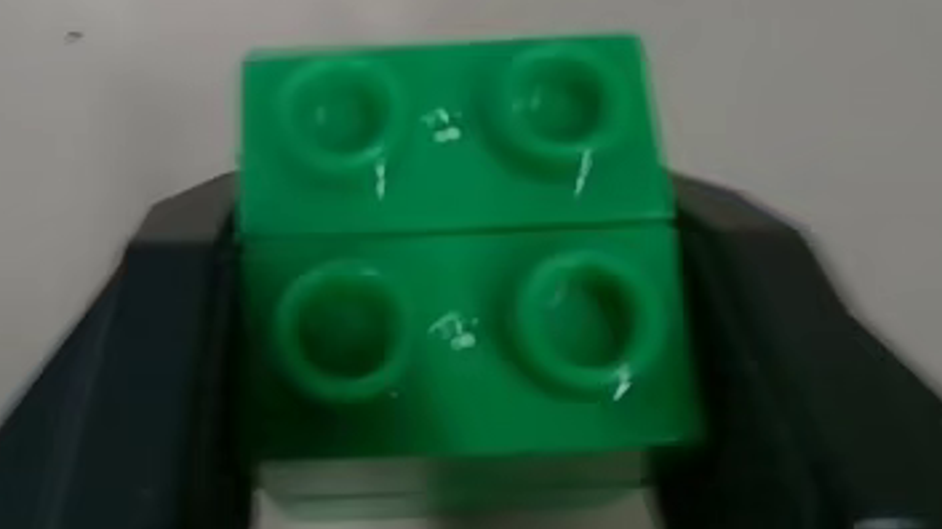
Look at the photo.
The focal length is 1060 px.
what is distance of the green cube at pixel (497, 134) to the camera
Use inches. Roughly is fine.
The depth is 3 in.
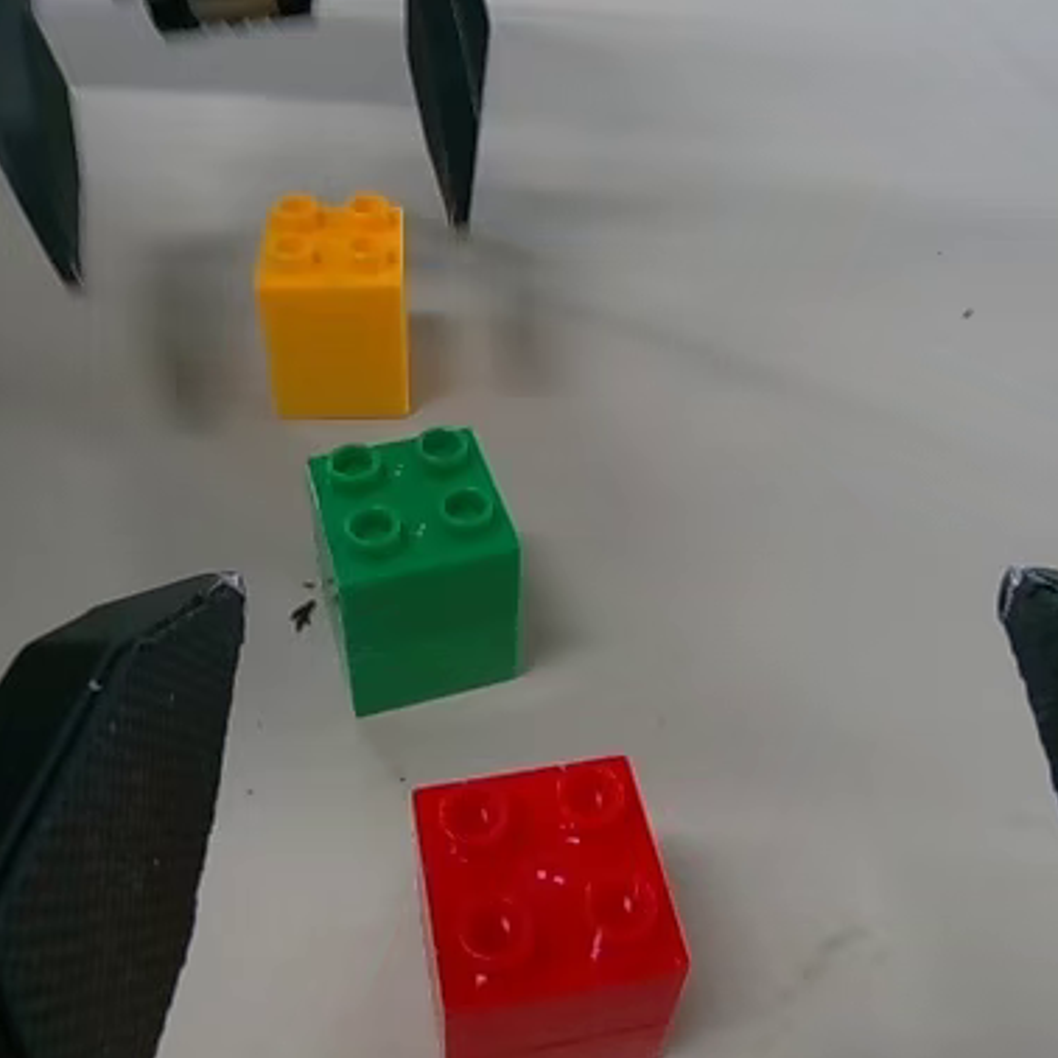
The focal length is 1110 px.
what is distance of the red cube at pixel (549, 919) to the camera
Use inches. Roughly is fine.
The depth is 5 in.
